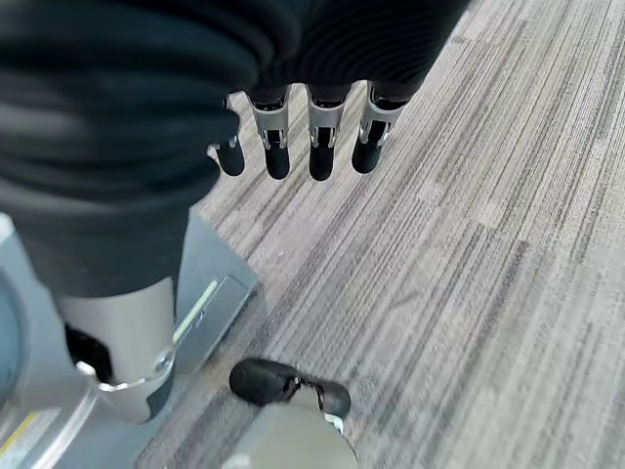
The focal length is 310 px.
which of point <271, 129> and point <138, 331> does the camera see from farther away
point <271, 129>
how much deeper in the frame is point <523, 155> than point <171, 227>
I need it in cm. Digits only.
53.0
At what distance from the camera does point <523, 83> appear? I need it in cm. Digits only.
66.4
